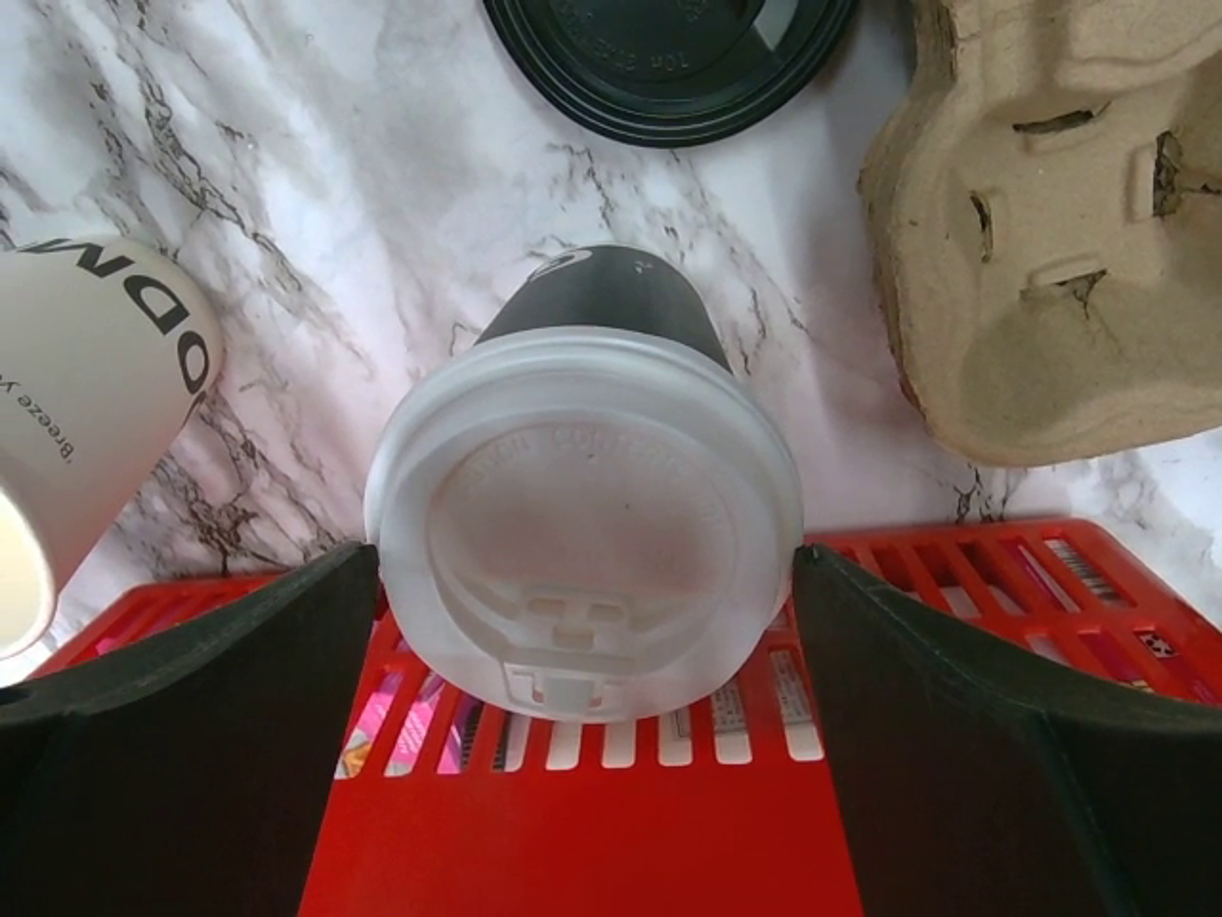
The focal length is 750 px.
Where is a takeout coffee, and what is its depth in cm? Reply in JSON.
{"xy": [581, 516], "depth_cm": 14.7}
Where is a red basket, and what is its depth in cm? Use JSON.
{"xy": [573, 843], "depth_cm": 17.5}
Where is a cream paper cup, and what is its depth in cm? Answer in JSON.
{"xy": [86, 371], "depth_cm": 18.5}
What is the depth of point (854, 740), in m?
0.113
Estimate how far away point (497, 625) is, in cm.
16.3
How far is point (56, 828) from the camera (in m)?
0.064
